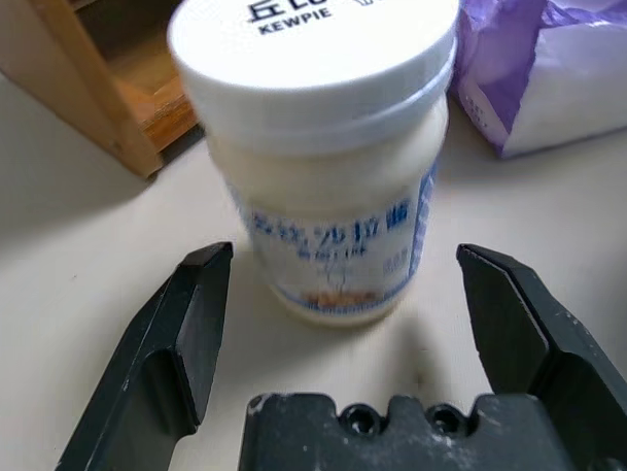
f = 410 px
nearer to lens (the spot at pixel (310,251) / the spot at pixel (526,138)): the spot at pixel (310,251)
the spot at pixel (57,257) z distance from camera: 16 cm
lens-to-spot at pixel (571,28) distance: 12 cm
